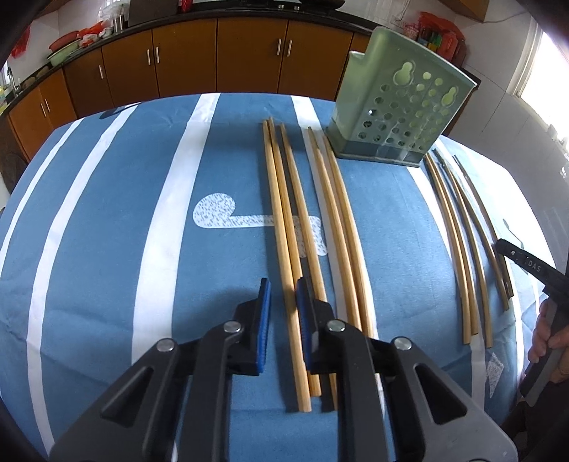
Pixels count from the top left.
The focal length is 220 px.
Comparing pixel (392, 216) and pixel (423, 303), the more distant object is pixel (392, 216).
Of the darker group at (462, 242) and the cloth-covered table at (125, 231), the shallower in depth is the cloth-covered table.
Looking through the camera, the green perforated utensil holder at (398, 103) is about 16.0 cm away.
